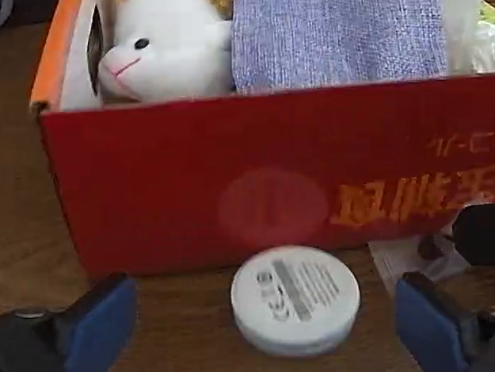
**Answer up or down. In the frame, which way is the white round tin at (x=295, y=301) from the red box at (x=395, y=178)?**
down

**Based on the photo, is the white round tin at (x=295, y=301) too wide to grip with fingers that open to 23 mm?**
yes

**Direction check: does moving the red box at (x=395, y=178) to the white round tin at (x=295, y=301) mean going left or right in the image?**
left

